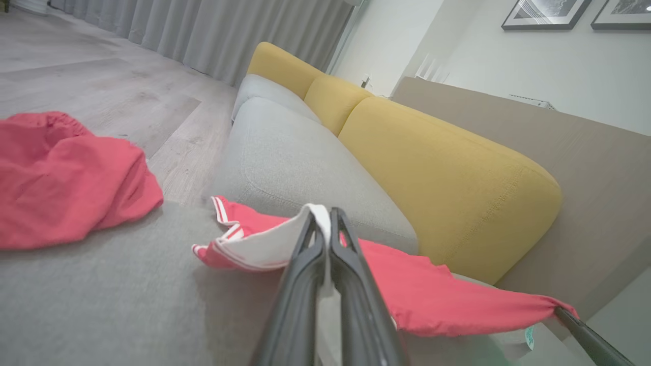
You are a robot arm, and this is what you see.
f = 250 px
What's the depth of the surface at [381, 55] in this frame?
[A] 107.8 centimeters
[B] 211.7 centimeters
B
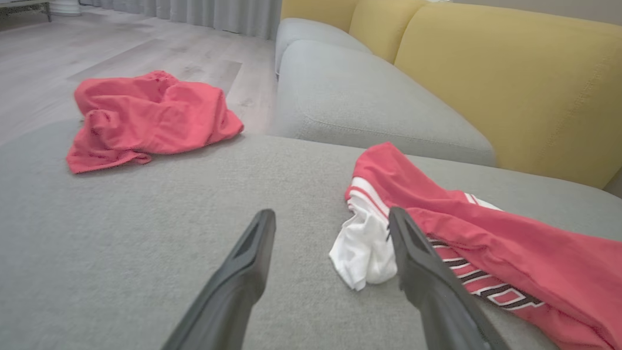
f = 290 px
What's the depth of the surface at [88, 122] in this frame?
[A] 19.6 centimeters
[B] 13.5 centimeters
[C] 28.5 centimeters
C
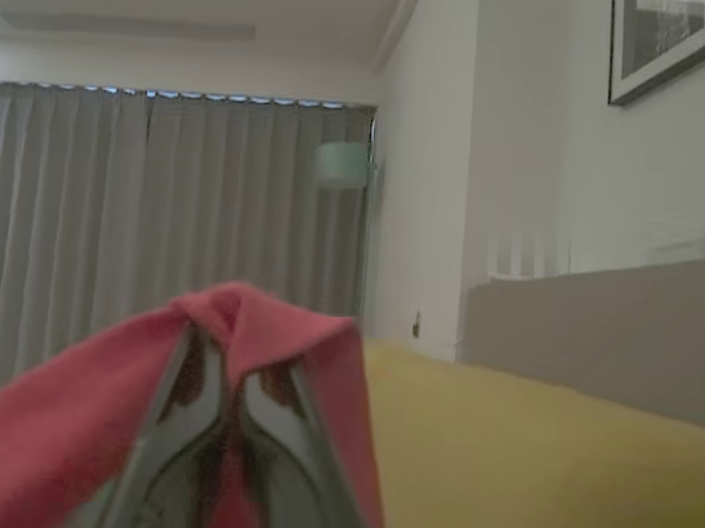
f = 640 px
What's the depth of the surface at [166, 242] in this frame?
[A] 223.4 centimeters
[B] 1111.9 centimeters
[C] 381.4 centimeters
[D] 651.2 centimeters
C
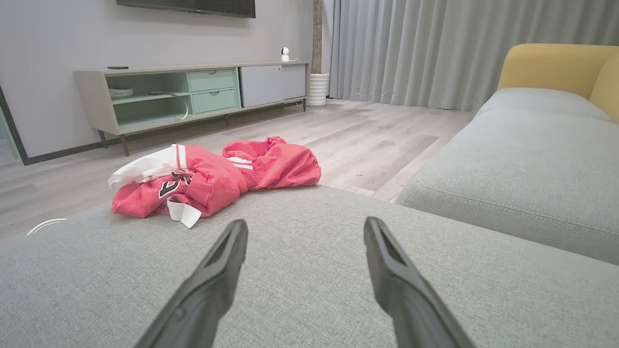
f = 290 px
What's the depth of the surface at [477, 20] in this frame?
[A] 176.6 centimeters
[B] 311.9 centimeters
B
